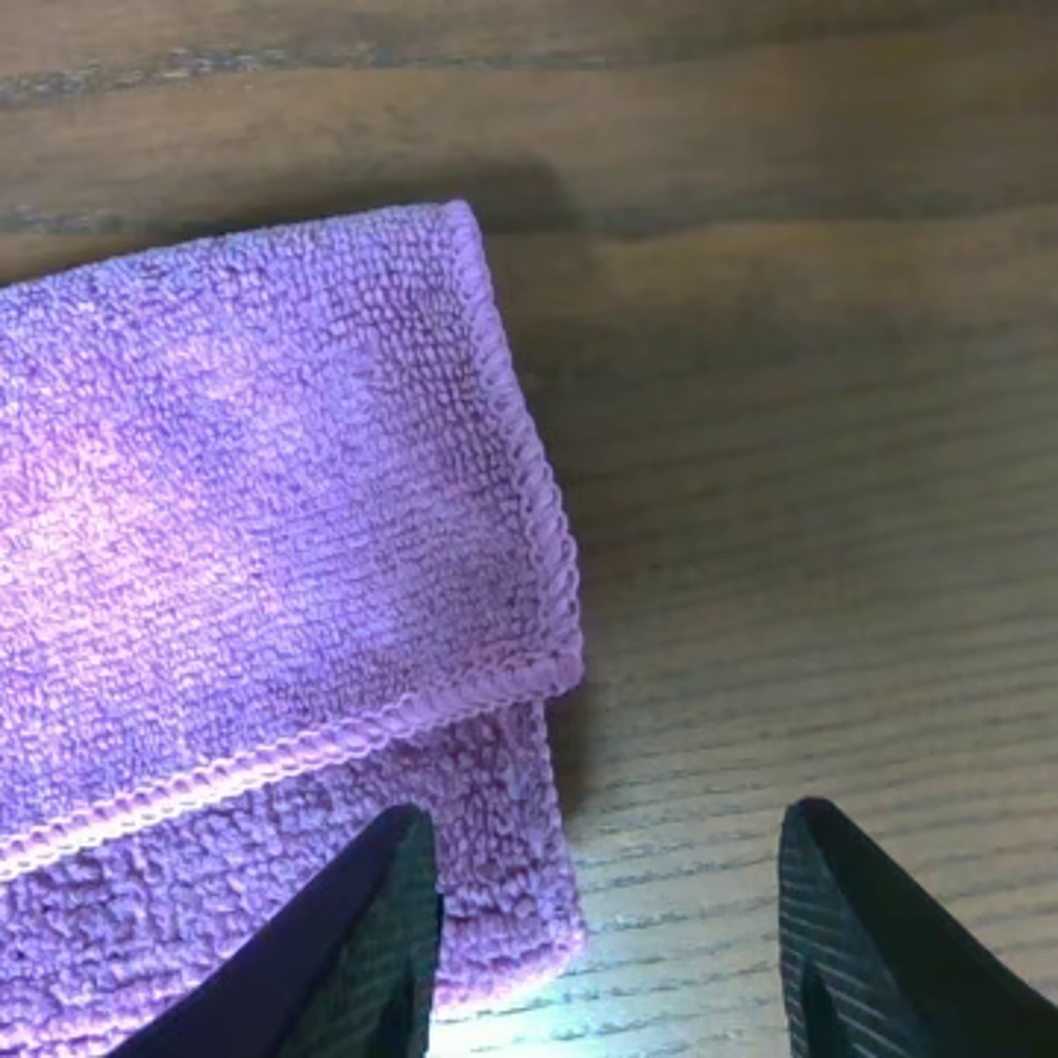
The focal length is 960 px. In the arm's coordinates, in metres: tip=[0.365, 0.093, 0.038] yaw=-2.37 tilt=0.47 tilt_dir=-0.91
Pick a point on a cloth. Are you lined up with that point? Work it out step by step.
Cloth: pixel (124, 583)
Going straight down, the gripper lands at: (580, 769)
Error right in the image ≈ -0.060 m
Error up in the image ≈ 0.028 m
Image right, in the arm's axes = (cos(yaw), sin(yaw)) = (cos(-2.37), sin(-2.37)) = (-0.717, -0.697)
Image up, in the arm's axes = (-sin(yaw), cos(yaw)) = (0.697, -0.717)
Move = error right * image right + error up * image up = -0.060 * (-0.717, -0.697) + 0.028 * (0.697, -0.717) = (0.063, 0.022) m
Goal = tip + move = (0.365, 0.093) + (0.063, 0.022) = (0.428, 0.115) m
Length of the move = sqrt(0.063^2 + 0.022^2) = 0.067 m
Lined up (within 0.02 m)? 0.067 >= 0.02, so no
